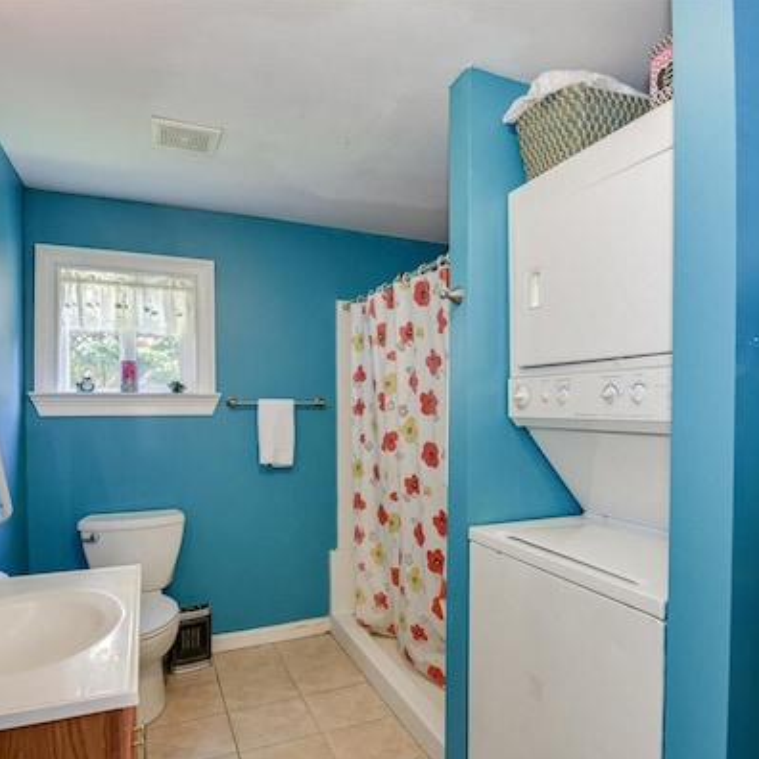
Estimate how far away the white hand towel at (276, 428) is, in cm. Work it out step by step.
Edges: (276, 398), (276, 468)
Real size ≈ 36.8 cm
Size in the image = 468 − 398 = 70 px
Focal length ≈ 570 px
Depth = focal length × real size ÷ size in the image = 570 × 36.8 ÷ 70 = 299.7 cm
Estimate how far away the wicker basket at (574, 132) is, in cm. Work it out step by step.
Edges: (523, 170), (648, 98)
Real size ≈ 37.7 cm
Size in the image = √((648 − 523)² + (170 − 98)²) = 144 px
Depth = focal length × real size ÷ size in the image = 570 × 37.7 ÷ 144 = 149.2 cm
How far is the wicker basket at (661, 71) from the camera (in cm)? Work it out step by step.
Edges: (661, 40), (661, 105)
Real size ≈ 15.1 cm
Size in the image = 105 − 40 = 65 px
Depth = focal length × real size ÷ size in the image = 570 × 15.1 ÷ 65 = 132.4 cm
